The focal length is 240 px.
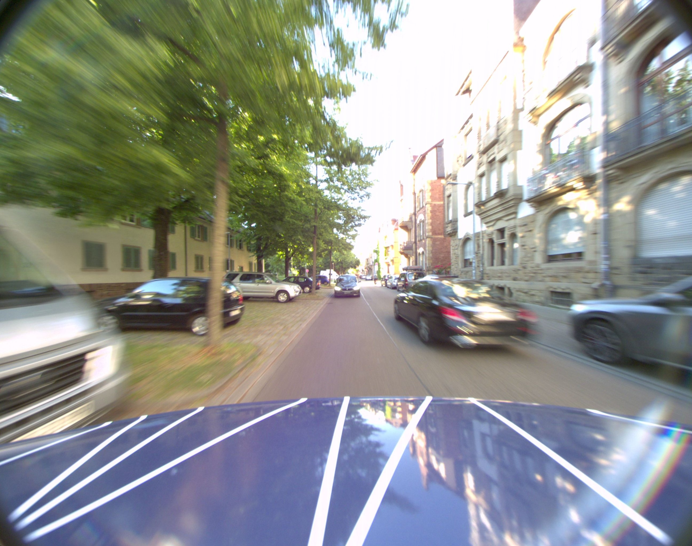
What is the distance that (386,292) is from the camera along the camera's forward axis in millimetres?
22783

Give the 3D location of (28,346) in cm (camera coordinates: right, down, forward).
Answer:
(-234, 52, 178)

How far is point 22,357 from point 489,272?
53.5ft

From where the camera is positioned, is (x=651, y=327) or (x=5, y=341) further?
(x=651, y=327)

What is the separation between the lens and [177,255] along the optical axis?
62.3 feet

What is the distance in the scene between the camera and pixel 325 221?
15.2 metres

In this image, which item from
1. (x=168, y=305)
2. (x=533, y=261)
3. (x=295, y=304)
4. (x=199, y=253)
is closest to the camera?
(x=168, y=305)

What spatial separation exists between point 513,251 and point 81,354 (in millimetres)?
14950

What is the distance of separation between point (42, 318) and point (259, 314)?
7.97m

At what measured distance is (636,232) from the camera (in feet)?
22.9

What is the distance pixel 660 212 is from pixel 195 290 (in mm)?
12782

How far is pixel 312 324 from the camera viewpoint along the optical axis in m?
8.40

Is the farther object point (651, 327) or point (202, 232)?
point (202, 232)

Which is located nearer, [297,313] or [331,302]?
[297,313]

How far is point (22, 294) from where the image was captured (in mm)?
2343

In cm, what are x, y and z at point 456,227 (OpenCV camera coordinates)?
(814, -365, 1818)

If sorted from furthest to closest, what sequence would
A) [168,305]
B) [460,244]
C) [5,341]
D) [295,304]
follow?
[460,244], [295,304], [168,305], [5,341]

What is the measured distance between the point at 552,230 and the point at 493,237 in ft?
12.2

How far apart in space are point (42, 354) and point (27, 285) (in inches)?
43.9

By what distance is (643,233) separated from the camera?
6.84 m

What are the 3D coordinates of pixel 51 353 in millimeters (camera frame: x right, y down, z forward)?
(-2270, 593, 1863)

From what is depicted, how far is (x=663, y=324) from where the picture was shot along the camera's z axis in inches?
127

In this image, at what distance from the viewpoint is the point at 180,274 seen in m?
19.3
